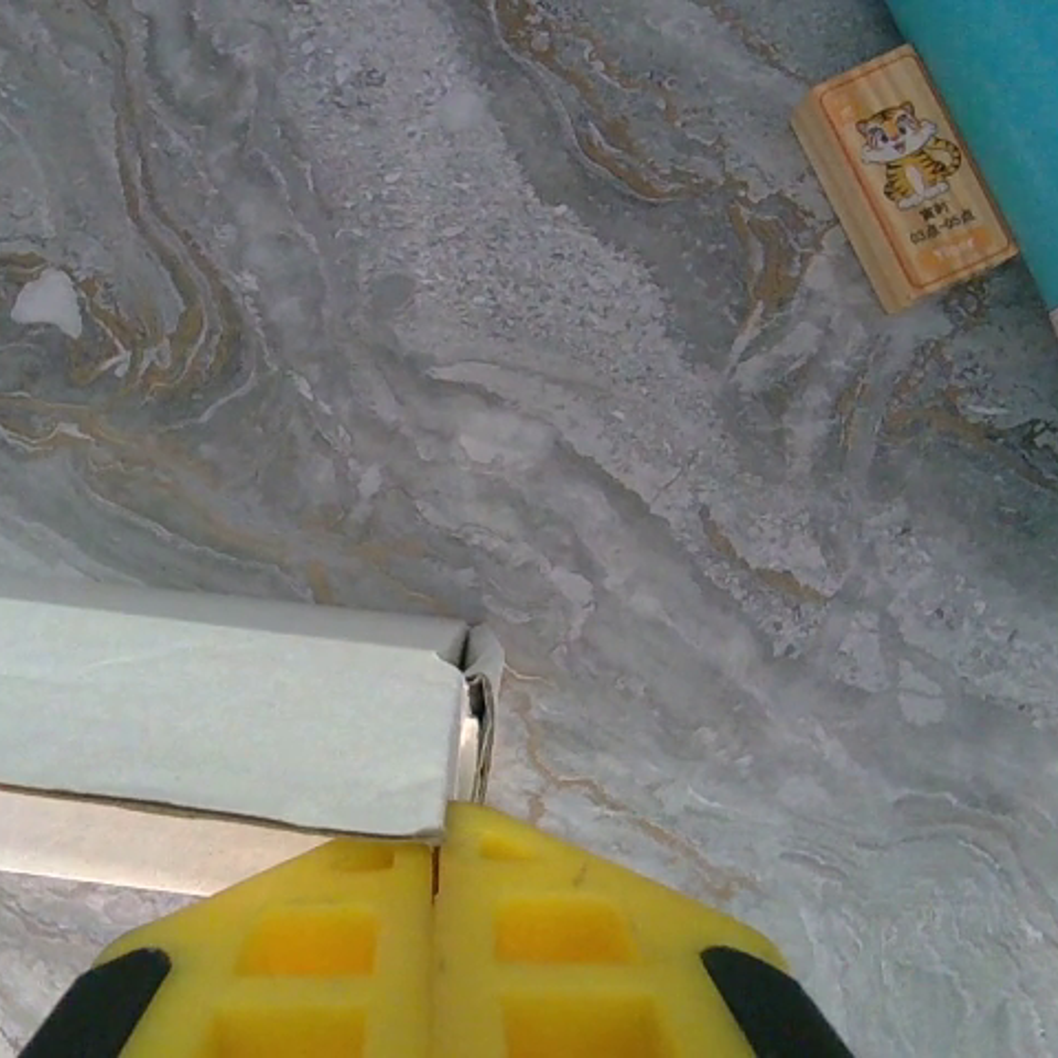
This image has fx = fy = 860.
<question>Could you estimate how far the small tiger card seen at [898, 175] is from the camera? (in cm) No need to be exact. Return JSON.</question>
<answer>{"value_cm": 21}</answer>
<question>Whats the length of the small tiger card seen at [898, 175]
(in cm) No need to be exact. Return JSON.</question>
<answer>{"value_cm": 6}</answer>
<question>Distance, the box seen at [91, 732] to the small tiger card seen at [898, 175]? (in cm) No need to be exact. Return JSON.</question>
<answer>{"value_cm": 22}</answer>
